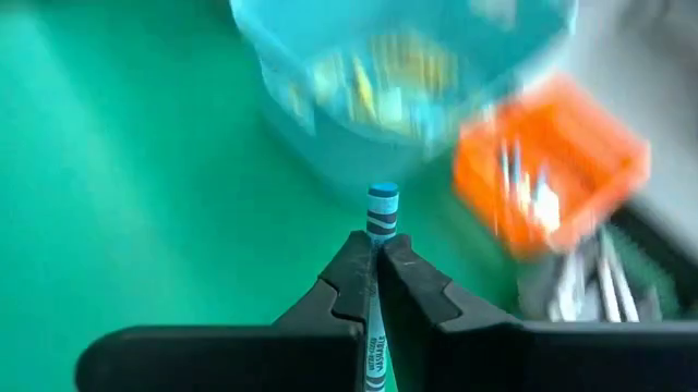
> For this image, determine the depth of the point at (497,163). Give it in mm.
341 millimeters from the camera.
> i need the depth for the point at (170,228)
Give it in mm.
Maybe 268 millimeters.
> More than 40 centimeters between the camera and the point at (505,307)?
No
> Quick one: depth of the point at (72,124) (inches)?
11.8 inches or so.
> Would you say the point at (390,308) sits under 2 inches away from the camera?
No
